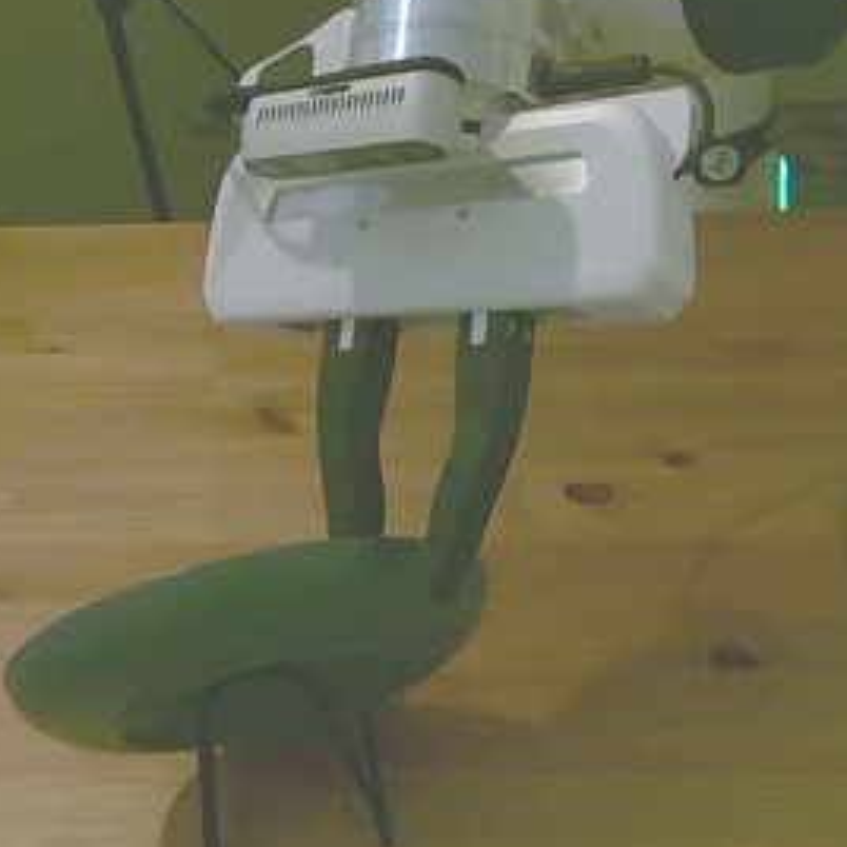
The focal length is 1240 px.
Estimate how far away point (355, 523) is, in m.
0.451
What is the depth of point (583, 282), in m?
0.414
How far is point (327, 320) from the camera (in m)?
0.470
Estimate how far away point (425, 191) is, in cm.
45.8
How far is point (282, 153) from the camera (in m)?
0.489
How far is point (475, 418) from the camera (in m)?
0.428
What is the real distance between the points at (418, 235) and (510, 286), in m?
0.045
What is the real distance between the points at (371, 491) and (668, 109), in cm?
17.7
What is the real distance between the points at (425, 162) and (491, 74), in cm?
4.3
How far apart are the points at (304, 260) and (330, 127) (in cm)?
5.2
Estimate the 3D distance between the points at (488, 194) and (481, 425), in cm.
8.2
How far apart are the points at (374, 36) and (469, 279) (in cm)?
9.7
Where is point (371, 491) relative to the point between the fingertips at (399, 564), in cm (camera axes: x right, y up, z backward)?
-1.3, 2.3, -2.0
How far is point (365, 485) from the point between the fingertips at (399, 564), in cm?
3.4
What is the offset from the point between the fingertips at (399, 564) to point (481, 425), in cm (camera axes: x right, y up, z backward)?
3.0, 5.1, 1.5
